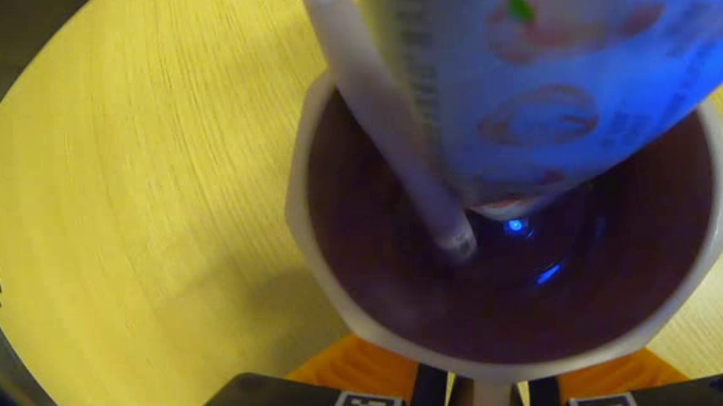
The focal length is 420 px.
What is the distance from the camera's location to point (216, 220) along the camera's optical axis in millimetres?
214

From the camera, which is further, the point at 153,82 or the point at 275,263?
the point at 153,82

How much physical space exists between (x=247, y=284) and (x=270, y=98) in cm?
10.9

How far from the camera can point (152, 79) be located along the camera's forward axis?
233 mm

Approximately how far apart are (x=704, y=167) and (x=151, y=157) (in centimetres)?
26.2

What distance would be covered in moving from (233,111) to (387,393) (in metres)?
0.18

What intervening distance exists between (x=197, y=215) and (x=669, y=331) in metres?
0.25

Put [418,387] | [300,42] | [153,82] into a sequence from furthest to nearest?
[153,82], [300,42], [418,387]

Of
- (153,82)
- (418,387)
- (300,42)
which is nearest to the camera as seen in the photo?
(418,387)

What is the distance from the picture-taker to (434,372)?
0.295 feet

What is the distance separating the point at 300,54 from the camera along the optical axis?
203 mm

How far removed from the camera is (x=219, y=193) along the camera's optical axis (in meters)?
0.21

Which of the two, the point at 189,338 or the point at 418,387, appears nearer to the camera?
the point at 418,387

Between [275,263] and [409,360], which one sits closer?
[409,360]

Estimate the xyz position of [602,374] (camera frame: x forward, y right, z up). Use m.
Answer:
(0.075, 0.048, -0.048)

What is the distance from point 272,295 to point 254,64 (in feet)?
0.45

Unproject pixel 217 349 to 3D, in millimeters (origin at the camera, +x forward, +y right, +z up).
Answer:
(212, -88, -97)

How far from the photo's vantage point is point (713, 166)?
0.204 ft

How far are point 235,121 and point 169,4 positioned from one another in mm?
126

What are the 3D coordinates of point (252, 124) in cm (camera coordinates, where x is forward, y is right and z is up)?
(20.9, -5.9, 4.3)

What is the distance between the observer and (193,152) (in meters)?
0.22

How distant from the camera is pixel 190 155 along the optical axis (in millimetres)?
220

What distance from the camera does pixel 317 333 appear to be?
0.20m
